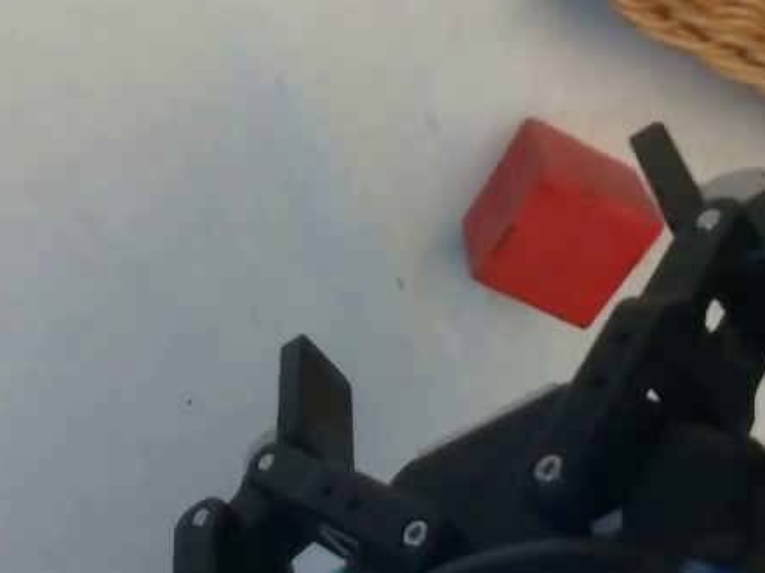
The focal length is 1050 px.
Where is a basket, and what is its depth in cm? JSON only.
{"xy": [738, 26], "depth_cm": 32.3}
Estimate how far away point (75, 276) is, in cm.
44.4
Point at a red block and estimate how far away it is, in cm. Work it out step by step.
Location: (564, 221)
Opposite edges: (486, 182), (631, 272)
Apparent size = sqrt((631 - 486)^2 + (272 - 182)^2) = 171 px
Actual size: about 6.5 cm
Distance = focal length * actual size / apparent size = 1050 * 6.5 / 171 = 39.9 cm
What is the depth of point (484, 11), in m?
0.374
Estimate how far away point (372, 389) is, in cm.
47.1
